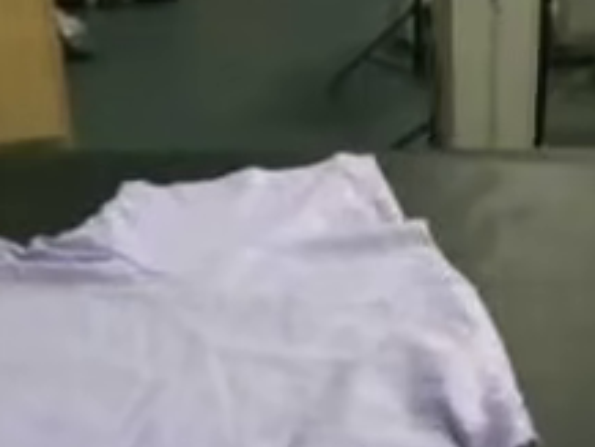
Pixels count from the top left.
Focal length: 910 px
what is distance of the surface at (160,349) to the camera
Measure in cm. About 37.9 cm.
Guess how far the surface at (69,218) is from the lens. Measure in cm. About 51.4 cm.
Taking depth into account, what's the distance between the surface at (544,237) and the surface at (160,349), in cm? About 20.1 cm.
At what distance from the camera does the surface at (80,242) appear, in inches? About 18.0 in.
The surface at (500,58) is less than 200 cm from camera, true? Yes.
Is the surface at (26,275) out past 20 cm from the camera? Yes.
